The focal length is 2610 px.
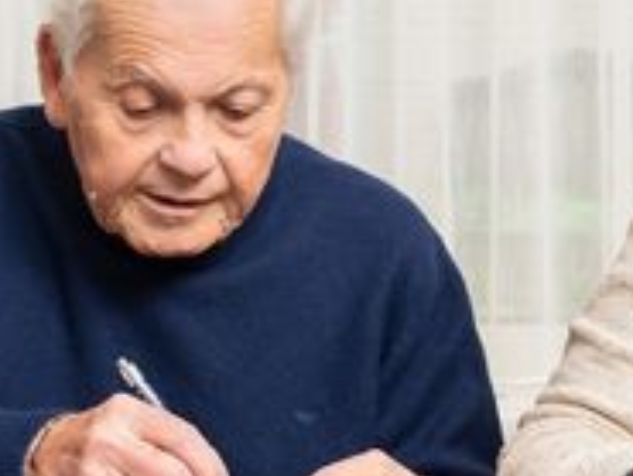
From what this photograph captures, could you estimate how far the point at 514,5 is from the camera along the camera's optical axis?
3279mm

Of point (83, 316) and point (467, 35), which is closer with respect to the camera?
point (83, 316)

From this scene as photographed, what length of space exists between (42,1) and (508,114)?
600mm

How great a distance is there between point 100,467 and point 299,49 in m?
0.48

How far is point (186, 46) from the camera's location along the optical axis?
2.11 m

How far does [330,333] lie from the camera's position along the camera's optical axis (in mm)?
2275

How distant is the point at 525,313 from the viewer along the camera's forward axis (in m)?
3.33

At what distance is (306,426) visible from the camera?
7.41 feet

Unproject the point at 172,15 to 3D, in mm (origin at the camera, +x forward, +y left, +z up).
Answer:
(2110, 115, 178)

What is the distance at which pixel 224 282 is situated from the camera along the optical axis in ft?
7.41

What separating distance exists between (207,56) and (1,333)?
0.32 metres

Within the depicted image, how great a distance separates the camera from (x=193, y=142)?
2138 millimetres

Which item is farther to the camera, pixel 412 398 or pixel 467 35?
pixel 467 35

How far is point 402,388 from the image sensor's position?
229 cm

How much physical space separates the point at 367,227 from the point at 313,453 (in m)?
0.21

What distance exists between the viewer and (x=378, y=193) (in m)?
2.36

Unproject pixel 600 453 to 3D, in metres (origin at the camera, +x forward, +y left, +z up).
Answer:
(1.96, -0.21, -0.16)

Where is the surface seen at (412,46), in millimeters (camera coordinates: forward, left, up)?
(3293, -121, 241)

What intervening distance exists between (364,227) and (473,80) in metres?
1.01

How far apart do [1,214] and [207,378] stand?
0.23m
